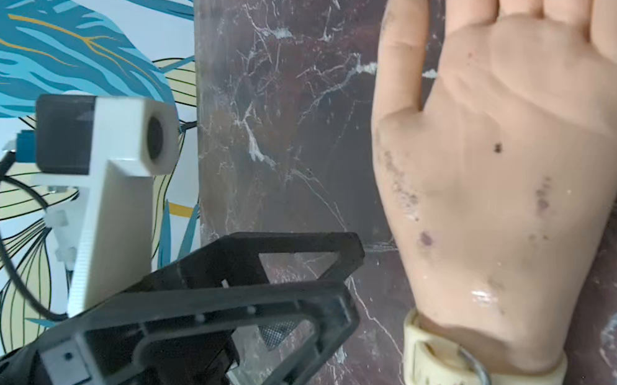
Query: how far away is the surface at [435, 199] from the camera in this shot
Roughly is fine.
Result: about 13 centimeters
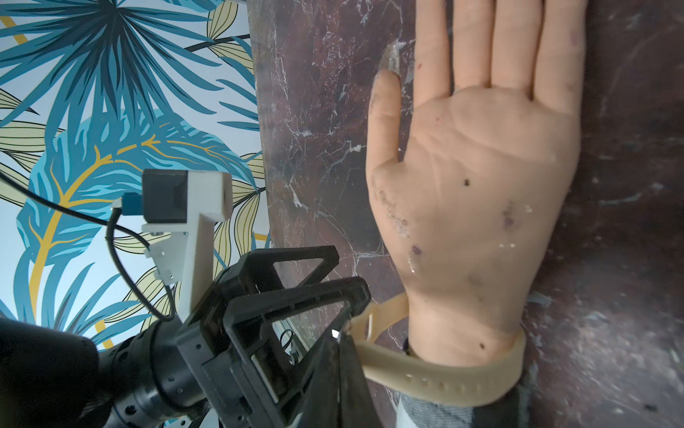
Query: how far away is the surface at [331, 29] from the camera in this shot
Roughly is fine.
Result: about 25 centimeters
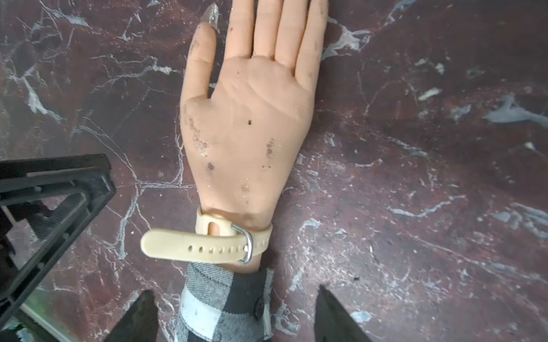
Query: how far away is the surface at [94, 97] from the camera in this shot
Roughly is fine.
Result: about 25 centimeters
